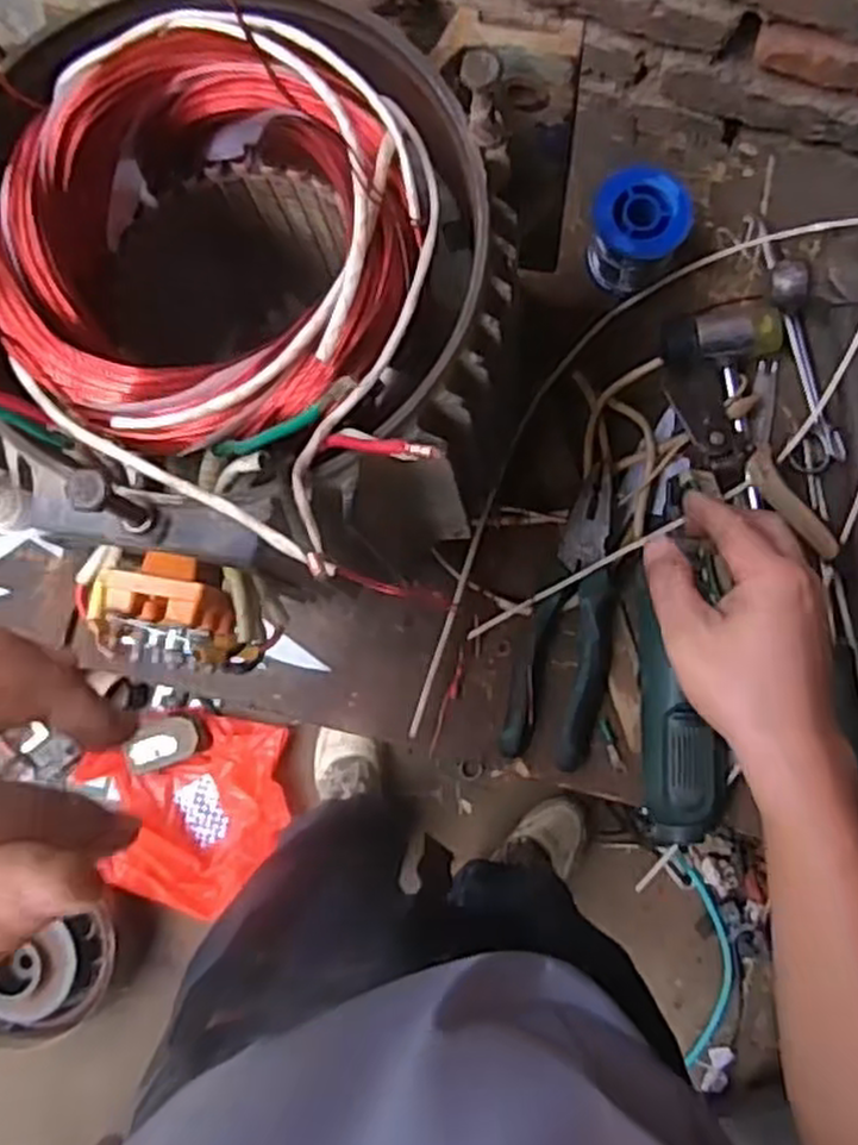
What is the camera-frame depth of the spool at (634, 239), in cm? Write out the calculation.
Edges: (637, 164), (637, 292)
Actual span across the line of sight ≈ 8.7 cm
Span in the image = 292 - 164 = 128 px
Focal length ≈ 870 px
Depth = focal length · actual span / span in the image = 870 · 8.7 / 128 = 59.1 cm
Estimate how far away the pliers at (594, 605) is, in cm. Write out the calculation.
Edges: (602, 467), (524, 755)
Actual span across the line of sight ≈ 19.5 cm
Span in the image = √((602 - 524)² + (755 - 467)²) = 298 px
Depth = focal length · actual span / span in the image = 870 · 19.5 / 298 = 56.9 cm
